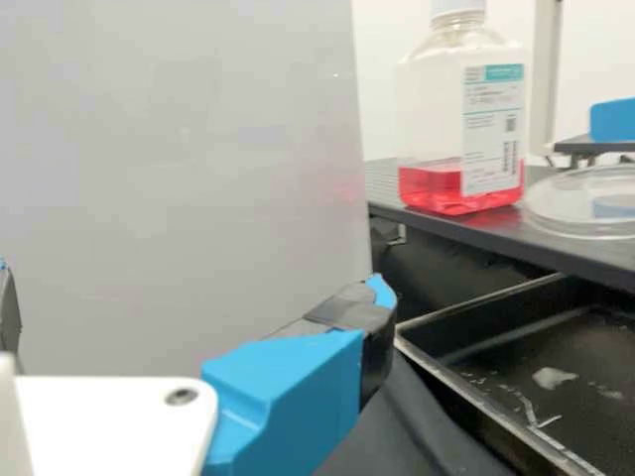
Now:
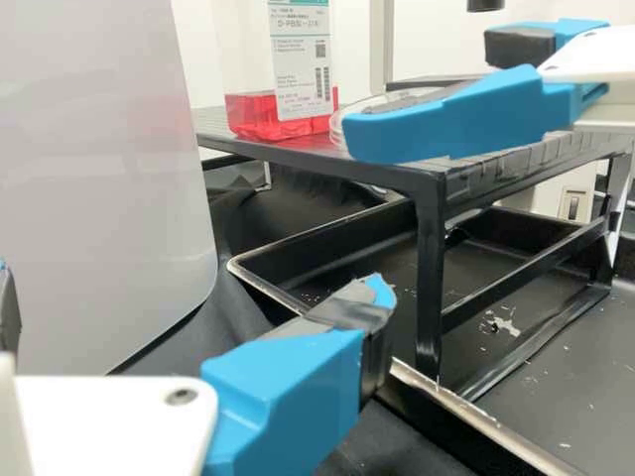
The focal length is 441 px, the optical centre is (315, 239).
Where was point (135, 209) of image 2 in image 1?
[313, 279]
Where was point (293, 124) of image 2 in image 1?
[474, 199]
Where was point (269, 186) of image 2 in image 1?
[403, 240]
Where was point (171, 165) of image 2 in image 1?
[345, 235]
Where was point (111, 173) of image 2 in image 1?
[298, 245]
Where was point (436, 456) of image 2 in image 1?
out of view
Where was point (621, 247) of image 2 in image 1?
out of view
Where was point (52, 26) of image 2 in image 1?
[266, 117]
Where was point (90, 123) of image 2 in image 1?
[287, 201]
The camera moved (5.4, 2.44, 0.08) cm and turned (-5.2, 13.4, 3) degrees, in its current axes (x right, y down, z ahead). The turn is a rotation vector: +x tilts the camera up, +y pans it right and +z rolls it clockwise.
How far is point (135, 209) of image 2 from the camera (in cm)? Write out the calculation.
In image 1: (313, 279)
Lens distortion: small
Corrected for the turn = (313, 279) rotated by (5.2, -13.4, -3) degrees = (209, 242)
Shift in x = 209 - 135 = 74 px
Pixels from centre = 209 - 315 = -106 px
Depth = (focal length * move right - pixels from centre * move ahead) / shift = (441 * 5.4 - (-106) * 0.08) / 74 = (2381.4 - (-8.48)) / 74 = 2389.88 / 74 = 32.3 cm
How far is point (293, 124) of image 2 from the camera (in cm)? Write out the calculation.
In image 1: (474, 199)
Lens distortion: small
Corrected for the turn = (474, 199) rotated by (5.2, -13.4, -3) degrees = (363, 156)
Shift in x = 363 - 293 = 70 px
Pixels from centre = 363 - 315 = 48 px
Depth = (focal length * move right - pixels from centre * move ahead) / shift = (441 * 5.4 - 48 * 0.08) / 70 = (2381.4 - 3.84) / 70 = 2377.56 / 70 = 34.0 cm
